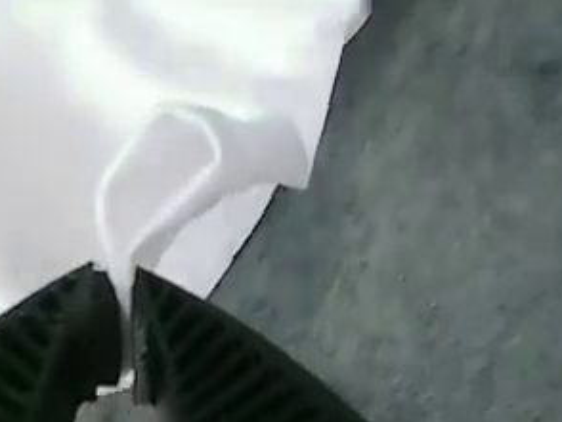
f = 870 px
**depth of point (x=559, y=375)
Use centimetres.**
Roughly 27.6 cm.

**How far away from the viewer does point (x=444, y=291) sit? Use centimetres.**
Somewhere near 26.1 cm.

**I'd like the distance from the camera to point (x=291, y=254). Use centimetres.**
I'd estimate 25.0 cm.

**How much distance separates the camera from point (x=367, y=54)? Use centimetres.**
I'd estimate 23.4 cm.

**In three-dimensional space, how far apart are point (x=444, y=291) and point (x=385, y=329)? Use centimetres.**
roughly 2.0 cm

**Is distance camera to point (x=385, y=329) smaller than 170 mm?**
nope

